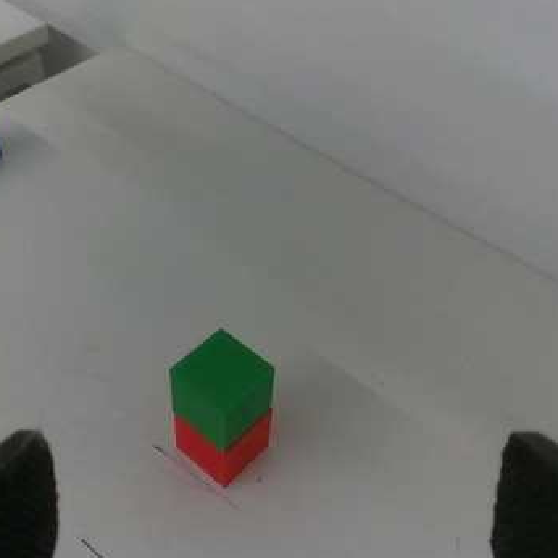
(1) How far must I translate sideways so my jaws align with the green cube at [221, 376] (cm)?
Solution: Left 2 centimetres.
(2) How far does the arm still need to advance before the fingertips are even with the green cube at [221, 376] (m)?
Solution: 0.32 metres.
